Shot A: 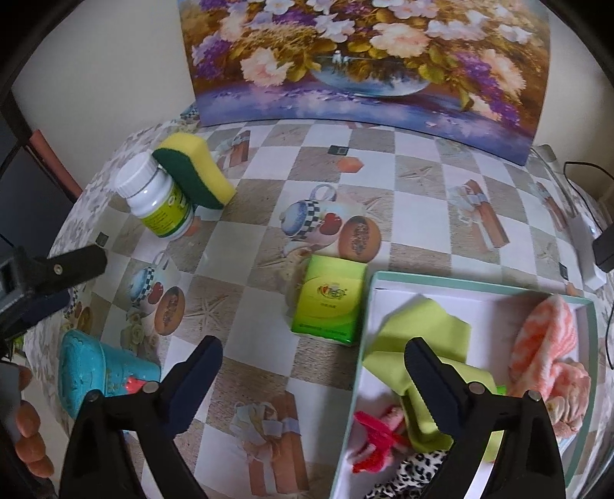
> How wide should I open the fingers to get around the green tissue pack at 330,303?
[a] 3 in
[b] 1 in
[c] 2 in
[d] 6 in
c
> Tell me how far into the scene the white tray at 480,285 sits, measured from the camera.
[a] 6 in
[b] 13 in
a
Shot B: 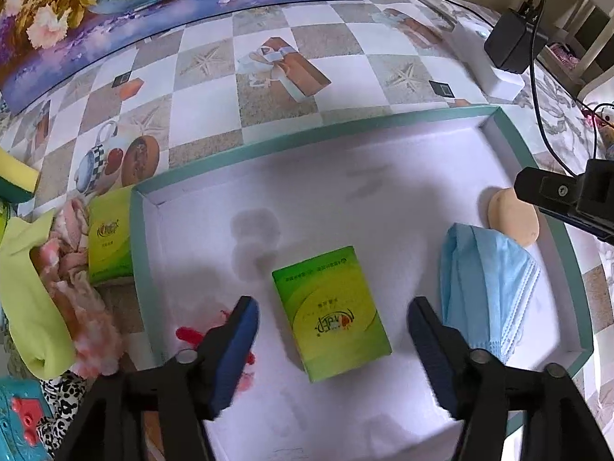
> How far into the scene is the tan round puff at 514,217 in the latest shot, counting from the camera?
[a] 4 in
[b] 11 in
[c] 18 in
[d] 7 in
d
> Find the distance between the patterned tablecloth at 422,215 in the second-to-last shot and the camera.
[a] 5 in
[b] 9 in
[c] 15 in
b
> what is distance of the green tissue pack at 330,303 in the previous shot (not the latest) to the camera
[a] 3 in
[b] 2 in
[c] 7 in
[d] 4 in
c
